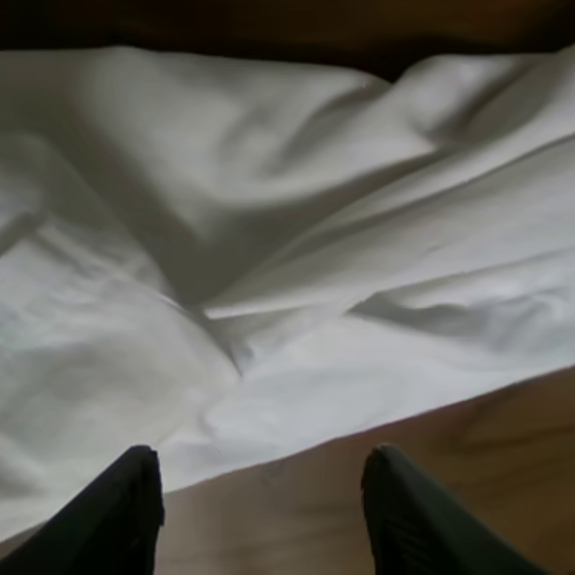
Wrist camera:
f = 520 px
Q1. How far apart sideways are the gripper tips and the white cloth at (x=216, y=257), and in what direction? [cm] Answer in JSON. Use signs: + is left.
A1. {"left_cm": 1.6}

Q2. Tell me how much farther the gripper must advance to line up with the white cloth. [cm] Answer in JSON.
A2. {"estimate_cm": 9.8}

